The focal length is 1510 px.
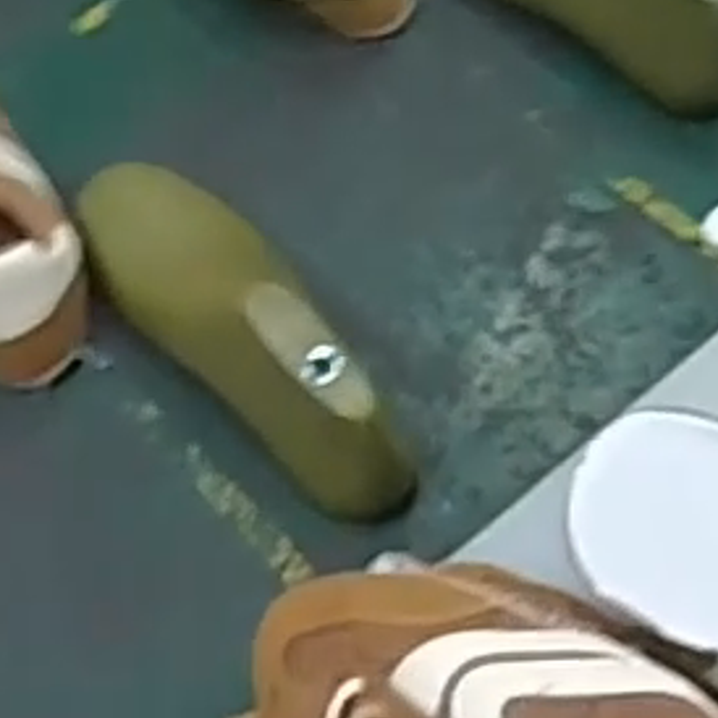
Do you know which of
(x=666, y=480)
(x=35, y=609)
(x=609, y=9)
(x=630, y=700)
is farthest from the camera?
(x=609, y=9)

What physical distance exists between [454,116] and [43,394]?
264 mm

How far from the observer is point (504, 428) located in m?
0.712

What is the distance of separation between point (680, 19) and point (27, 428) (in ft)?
1.272

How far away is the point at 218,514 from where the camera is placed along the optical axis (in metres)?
0.700

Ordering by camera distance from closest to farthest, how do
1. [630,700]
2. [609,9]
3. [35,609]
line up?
[630,700] → [35,609] → [609,9]

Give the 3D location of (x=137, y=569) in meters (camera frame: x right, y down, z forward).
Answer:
(-0.100, 0.095, 0.695)

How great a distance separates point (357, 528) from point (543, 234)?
19.2cm

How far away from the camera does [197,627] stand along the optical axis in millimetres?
680

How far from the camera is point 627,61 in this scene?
79.4 centimetres

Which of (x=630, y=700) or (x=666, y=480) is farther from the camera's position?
(x=666, y=480)

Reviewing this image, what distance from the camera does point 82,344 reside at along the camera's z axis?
75.2cm

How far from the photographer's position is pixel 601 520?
526mm

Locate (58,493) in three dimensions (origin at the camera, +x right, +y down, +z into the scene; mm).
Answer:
(-140, 63, 715)

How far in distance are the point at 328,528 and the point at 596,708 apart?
11.27 inches

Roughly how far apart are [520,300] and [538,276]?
1.8 centimetres

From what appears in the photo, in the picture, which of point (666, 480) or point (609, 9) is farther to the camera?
point (609, 9)

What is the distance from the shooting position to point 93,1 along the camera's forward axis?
91.5cm

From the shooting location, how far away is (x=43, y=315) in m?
0.725

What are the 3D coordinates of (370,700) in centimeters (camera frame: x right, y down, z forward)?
(0.4, 10.1, 45.4)

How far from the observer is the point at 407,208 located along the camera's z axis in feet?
2.565

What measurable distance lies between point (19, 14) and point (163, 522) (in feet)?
1.224
